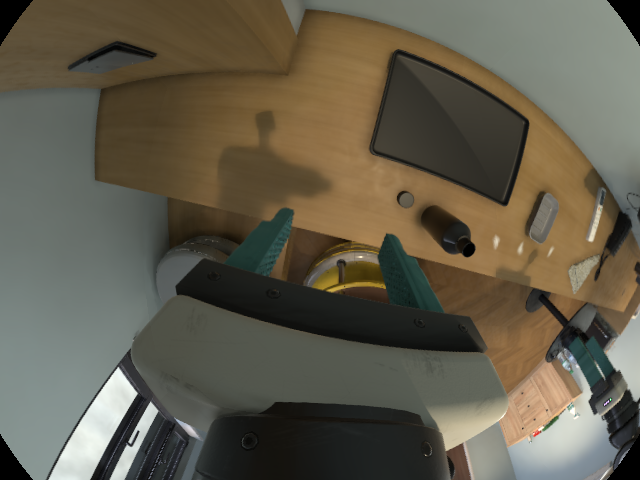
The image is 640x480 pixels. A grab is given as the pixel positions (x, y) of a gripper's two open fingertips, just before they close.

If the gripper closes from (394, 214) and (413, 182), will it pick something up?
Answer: Yes

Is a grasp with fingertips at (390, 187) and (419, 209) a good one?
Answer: No

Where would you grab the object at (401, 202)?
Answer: [[396, 208], [412, 188]]

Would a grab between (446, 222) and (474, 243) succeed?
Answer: Yes

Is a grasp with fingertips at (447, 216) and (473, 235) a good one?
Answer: No

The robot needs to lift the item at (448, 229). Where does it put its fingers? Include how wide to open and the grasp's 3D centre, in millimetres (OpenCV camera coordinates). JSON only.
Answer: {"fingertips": [[442, 261], [472, 217]], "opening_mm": 82, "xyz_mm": [211, 0, 301]}

